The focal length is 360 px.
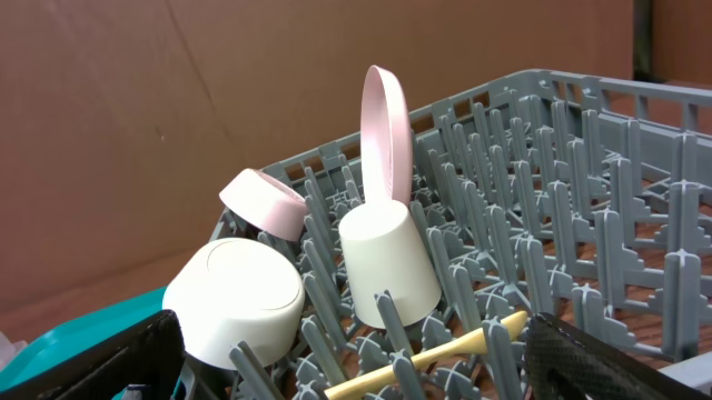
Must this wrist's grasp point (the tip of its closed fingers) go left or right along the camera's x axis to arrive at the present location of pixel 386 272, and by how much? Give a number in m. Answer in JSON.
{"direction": "right", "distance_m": 0.026}

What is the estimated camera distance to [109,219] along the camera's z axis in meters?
0.633

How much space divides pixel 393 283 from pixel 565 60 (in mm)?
502

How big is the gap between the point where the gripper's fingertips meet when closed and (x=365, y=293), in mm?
194

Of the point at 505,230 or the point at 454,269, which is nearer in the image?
the point at 454,269

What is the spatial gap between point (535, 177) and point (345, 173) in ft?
0.874

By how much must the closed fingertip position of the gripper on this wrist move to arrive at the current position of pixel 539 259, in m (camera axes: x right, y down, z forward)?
(0.125, 0.006, 0.145)

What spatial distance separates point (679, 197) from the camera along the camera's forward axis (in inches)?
9.36

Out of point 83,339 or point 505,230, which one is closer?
point 505,230

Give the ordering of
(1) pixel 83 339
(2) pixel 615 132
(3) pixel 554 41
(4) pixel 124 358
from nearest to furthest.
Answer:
(4) pixel 124 358, (2) pixel 615 132, (1) pixel 83 339, (3) pixel 554 41

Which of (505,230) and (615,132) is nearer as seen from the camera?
(505,230)

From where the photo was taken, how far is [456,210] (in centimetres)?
41.8

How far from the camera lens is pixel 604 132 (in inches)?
16.43

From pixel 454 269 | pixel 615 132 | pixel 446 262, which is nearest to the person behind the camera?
pixel 454 269

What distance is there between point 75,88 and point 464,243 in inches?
23.52

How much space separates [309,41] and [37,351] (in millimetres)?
592

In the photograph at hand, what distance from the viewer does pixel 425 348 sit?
283 millimetres

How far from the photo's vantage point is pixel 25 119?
551mm

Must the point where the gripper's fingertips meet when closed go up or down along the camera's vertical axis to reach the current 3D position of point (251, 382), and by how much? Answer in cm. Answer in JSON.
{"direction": "down", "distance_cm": 9.3}

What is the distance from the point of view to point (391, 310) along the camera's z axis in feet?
0.805

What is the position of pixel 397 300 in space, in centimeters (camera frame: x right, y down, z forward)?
(3.5, 7.9, 27.8)

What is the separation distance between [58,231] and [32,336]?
0.570 ft

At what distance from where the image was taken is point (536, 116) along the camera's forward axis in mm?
534

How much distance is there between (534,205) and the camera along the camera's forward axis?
0.350 meters

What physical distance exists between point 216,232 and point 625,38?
65.9cm

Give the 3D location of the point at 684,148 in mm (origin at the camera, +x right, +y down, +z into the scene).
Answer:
(297, -45, 320)

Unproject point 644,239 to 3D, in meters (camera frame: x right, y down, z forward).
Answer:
(0.245, 0.034, 0.300)
